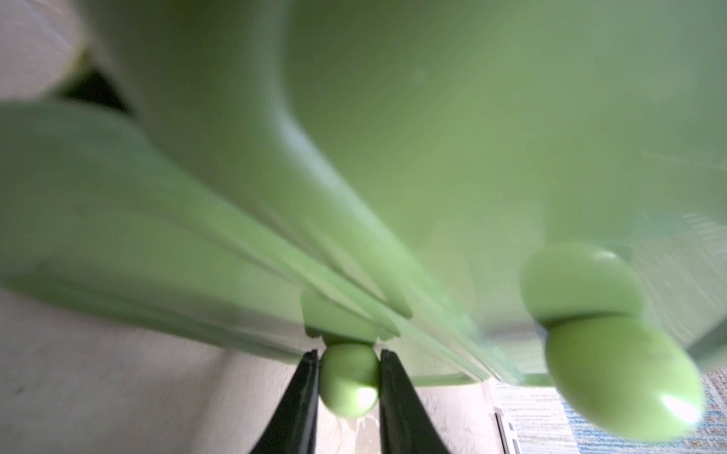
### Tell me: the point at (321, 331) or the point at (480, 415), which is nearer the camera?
The point at (321, 331).

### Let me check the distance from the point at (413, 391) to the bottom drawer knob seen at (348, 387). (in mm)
22 mm.

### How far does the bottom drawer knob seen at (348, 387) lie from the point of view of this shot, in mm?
83 mm.

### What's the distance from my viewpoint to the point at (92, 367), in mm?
68 mm.

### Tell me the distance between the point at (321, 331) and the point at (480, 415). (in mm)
373 mm.

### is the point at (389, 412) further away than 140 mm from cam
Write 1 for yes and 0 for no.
0

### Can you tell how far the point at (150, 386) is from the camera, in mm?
76 mm.

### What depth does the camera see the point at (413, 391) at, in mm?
73 mm.

